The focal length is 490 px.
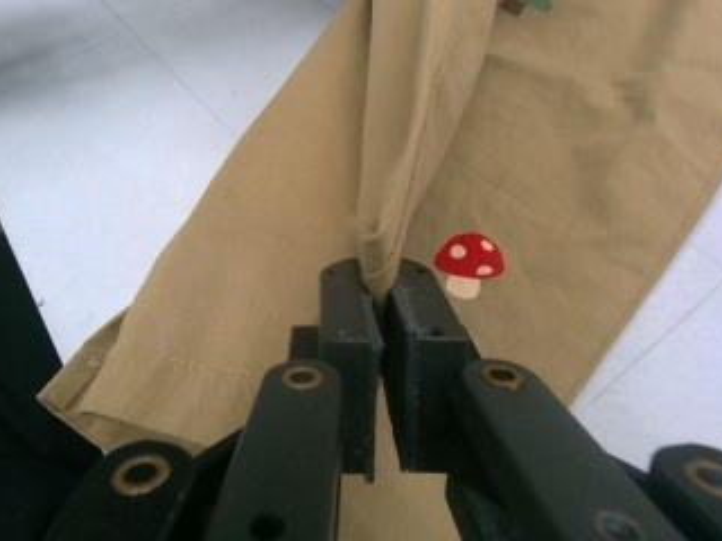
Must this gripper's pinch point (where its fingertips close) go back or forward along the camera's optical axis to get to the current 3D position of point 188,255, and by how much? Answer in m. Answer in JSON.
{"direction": "forward", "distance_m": 0.065}

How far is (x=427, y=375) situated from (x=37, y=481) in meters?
0.283

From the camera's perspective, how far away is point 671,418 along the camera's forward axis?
0.498 ft

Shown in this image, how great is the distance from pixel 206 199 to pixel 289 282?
5.2 cm

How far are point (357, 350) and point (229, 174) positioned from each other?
14.0cm

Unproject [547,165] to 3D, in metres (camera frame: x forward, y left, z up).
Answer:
(0.200, -0.073, 0.042)

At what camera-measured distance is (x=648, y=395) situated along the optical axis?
156 millimetres

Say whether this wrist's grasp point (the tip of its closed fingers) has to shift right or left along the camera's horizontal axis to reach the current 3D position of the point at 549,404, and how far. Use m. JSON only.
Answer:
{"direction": "right", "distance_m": 0.024}

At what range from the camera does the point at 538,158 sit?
0.202 metres

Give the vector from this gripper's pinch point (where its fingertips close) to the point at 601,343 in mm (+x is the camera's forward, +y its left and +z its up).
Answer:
(51, -77, -17)

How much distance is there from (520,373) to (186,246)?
140 millimetres

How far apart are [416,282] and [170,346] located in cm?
10.0

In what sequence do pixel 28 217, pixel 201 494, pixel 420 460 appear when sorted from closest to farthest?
pixel 201 494, pixel 420 460, pixel 28 217

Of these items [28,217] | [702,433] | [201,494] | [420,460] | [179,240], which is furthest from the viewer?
[28,217]

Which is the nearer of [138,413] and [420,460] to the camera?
[420,460]

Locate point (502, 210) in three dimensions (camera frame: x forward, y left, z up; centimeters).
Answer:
(19.2, -5.3, 2.3)

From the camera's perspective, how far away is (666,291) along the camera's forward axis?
0.173m

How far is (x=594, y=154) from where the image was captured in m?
0.201

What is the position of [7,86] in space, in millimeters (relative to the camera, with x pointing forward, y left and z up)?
(260, 198, 103)

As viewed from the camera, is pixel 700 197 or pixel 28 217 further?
pixel 28 217

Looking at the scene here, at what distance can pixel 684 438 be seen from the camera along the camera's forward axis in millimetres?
149

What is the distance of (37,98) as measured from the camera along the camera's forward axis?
25.3 centimetres

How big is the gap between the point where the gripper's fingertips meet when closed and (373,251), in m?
0.011

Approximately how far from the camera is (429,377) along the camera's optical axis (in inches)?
3.09

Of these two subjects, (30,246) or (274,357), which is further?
(30,246)

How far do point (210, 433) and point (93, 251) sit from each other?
0.100m

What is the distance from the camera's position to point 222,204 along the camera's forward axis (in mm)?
191
